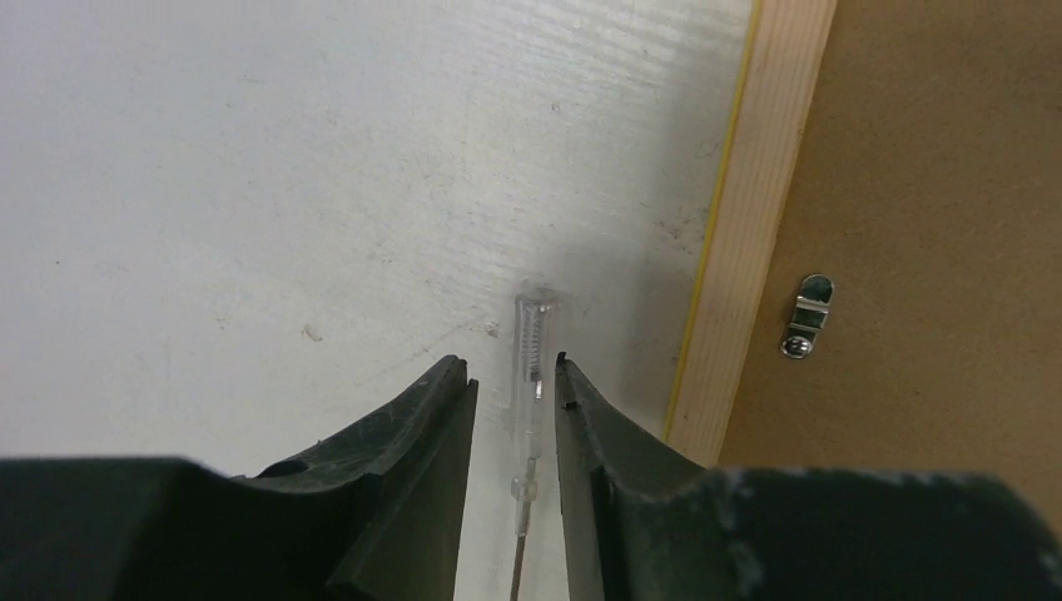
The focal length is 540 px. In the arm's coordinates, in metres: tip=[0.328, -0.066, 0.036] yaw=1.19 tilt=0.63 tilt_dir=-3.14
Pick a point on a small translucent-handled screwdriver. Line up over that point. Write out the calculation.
Small translucent-handled screwdriver: pixel (536, 303)
Where the gripper would land: (533, 337)
Offset right in the image: about 0.002 m
Offset up in the image: about 0.012 m
Image right, in the arm's axes = (cos(yaw), sin(yaw)) = (cos(1.19), sin(1.19)) = (0.372, 0.928)
Image up, in the arm's axes = (-sin(yaw), cos(yaw)) = (-0.928, 0.372)
Move = offset right * image right + offset up * image up = 0.002 * (0.372, 0.928) + 0.012 * (-0.928, 0.372) = (-0.010, 0.006) m
Goal = tip + move = (0.328, -0.066) + (-0.010, 0.006) = (0.318, -0.060) m
Distance to move = sqrt((-0.010)^2 + 0.006^2) = 0.012 m
Lined up to begin with (within 0.02 m)? 0.012 < 0.02, so yes
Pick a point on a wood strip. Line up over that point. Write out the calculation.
Wood strip: pixel (790, 31)
Where the gripper would land: (533, 337)
Offset right in the image: about 0.064 m
Offset up in the image: about 0.085 m
Image right, in the arm's axes = (cos(yaw), sin(yaw)) = (cos(1.19), sin(1.19)) = (0.372, 0.928)
Image up, in the arm's axes = (-sin(yaw), cos(yaw)) = (-0.928, 0.372)
Move = offset right * image right + offset up * image up = 0.064 * (0.372, 0.928) + 0.085 * (-0.928, 0.372) = (-0.055, 0.091) m
Goal = tip + move = (0.328, -0.066) + (-0.055, 0.091) = (0.273, 0.025) m
Distance to move = sqrt((-0.055)^2 + 0.091^2) = 0.106 m
Lined up to begin with (within 0.02 m)? 0.106 >= 0.02, so no
